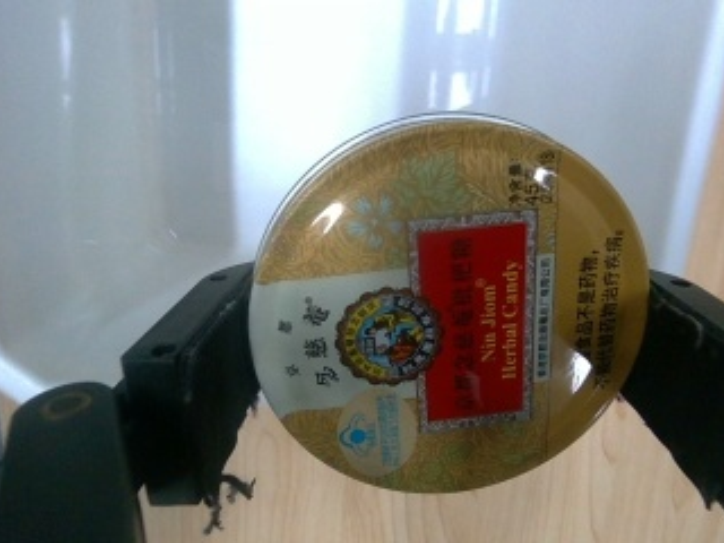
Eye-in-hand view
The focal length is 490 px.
Now find how far the tin at 451,306 is from the surface at 550,247. Reply in plain English. My estimate is 19 millimetres.
From the camera, how far is the tin at 451,306? Reply in plain English. Somewhere near 79 millimetres.
How far off is the surface at 593,30 from whoever took this picture? Reply in plain English. 239 millimetres from the camera.
